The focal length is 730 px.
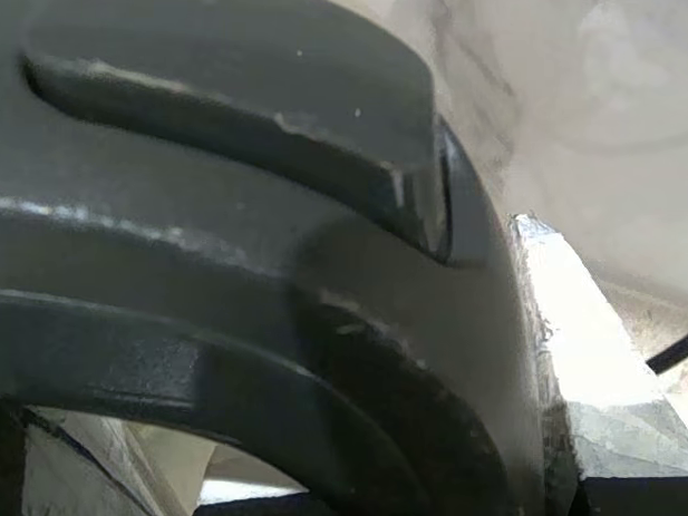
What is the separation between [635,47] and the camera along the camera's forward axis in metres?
0.261

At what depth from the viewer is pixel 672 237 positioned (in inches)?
11.99

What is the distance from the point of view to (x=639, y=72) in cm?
26.6

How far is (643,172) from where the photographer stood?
0.291 metres

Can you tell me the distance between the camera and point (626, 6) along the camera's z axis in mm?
252

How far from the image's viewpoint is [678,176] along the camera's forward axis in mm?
285

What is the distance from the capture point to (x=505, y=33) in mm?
270

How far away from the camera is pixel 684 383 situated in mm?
337
